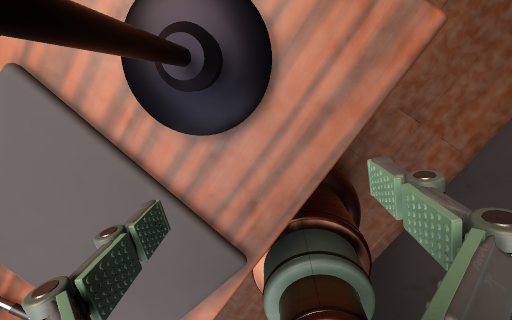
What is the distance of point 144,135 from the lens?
0.400 metres

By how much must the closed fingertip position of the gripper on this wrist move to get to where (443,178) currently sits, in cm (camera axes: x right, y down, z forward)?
(8.1, -1.6, -5.5)

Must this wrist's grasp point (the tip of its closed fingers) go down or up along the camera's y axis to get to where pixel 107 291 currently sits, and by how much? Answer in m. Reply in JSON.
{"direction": "down", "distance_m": 0.035}

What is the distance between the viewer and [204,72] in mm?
299

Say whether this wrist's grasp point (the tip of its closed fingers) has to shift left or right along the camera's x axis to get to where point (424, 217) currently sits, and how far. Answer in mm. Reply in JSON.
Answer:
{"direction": "right", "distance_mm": 64}

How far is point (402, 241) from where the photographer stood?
47.87 inches

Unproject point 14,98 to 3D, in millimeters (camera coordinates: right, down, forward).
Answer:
(-353, -90, 368)

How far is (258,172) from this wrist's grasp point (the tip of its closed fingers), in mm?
240

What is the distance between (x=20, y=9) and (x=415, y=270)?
1.352 m

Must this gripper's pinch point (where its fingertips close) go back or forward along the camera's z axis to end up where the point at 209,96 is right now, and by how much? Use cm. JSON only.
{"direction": "forward", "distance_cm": 17.8}

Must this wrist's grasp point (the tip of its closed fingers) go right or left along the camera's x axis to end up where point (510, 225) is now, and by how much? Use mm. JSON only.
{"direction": "right", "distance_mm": 74}

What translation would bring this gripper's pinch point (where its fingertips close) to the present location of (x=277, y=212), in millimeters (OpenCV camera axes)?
(32, 65, 260)

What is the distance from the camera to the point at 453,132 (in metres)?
1.097

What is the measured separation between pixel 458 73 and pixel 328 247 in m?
0.936

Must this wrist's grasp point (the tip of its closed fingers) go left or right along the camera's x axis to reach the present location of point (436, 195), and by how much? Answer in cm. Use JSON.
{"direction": "right", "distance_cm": 7.0}

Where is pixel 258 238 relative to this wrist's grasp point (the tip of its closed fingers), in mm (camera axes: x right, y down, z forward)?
(0, 115, 277)

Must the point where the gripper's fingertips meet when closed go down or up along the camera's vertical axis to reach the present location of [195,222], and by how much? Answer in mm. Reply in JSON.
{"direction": "down", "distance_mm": 79}

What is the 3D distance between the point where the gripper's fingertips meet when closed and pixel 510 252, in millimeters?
118

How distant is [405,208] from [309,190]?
0.296 m

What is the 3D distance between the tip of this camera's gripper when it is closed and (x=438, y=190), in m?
0.096
